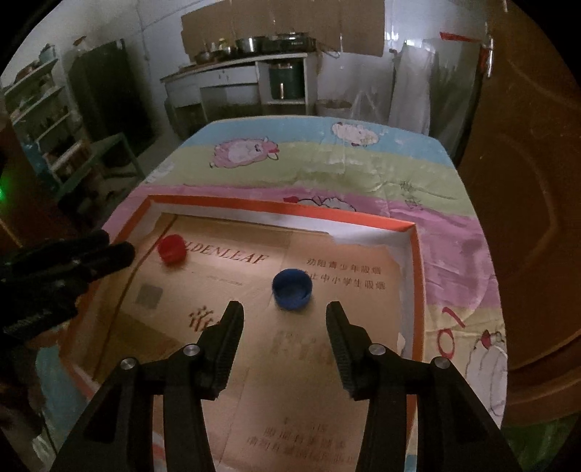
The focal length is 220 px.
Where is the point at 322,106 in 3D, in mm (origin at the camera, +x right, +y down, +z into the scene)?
(272, -1068, 1434)

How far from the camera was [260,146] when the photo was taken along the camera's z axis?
1.123 feet

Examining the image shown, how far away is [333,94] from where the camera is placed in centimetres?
148.6

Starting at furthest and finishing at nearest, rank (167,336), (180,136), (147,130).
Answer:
(147,130) → (180,136) → (167,336)

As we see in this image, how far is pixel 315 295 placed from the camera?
173mm

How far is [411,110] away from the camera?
883mm

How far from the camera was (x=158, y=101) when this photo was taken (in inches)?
71.09

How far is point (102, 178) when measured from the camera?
1.56 meters

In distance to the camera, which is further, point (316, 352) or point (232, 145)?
point (232, 145)

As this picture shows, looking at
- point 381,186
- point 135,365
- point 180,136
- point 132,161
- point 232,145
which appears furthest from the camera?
point 180,136

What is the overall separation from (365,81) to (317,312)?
6.208 feet

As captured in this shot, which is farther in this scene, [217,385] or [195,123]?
[195,123]

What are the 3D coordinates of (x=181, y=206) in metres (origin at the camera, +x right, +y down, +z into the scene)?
(-0.122, -0.049, 0.239)

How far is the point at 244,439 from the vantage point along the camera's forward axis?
0.11 m

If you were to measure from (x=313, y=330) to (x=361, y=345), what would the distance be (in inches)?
3.09

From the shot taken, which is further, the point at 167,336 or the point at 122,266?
the point at 167,336

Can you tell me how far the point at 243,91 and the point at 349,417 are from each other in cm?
199.1

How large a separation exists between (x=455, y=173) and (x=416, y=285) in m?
0.27

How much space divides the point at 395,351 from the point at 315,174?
224 millimetres

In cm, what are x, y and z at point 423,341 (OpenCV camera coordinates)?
(8.7, 5.9, 11.4)

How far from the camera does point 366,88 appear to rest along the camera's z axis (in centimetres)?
136.9

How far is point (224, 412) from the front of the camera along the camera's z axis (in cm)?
12.4

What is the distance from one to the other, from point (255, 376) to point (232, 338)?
0.226ft
